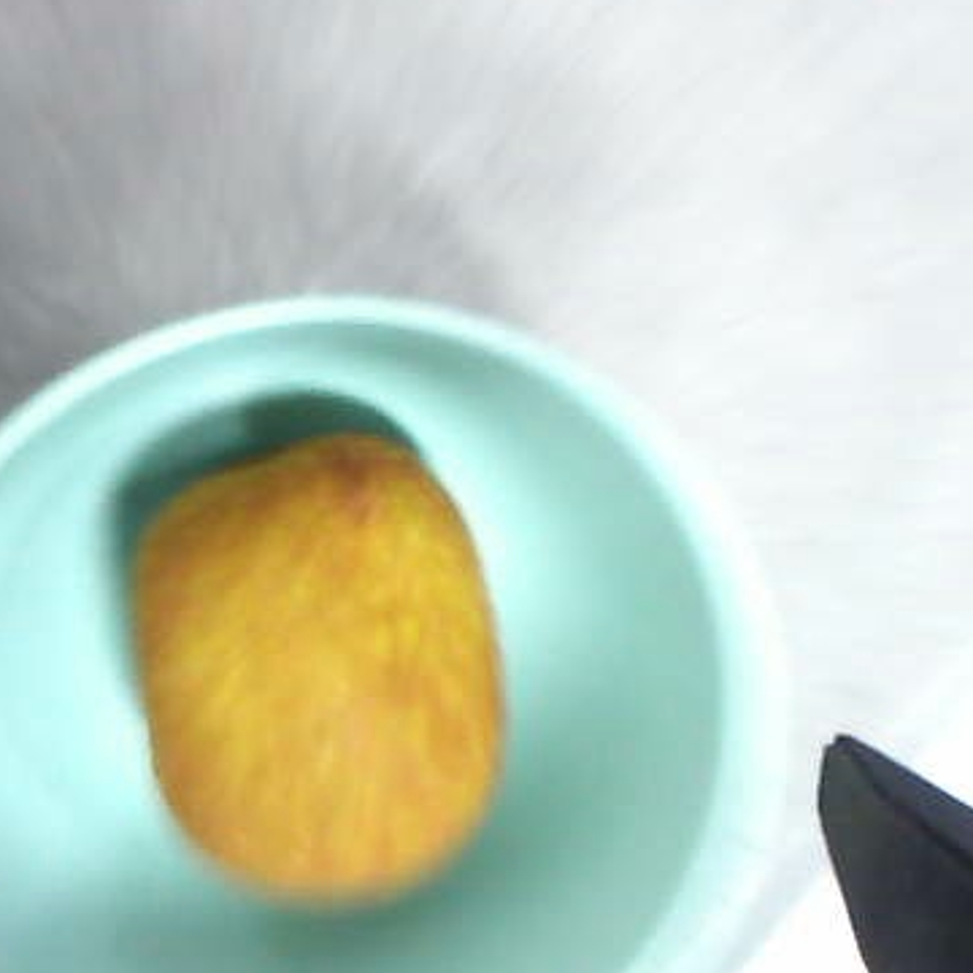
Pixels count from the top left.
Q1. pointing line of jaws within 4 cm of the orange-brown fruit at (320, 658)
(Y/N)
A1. Y

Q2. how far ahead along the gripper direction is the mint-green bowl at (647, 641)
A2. That'd be 5.8 cm.

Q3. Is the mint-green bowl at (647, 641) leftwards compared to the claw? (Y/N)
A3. N

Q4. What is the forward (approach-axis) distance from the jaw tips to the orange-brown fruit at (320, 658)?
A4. 4.4 cm.

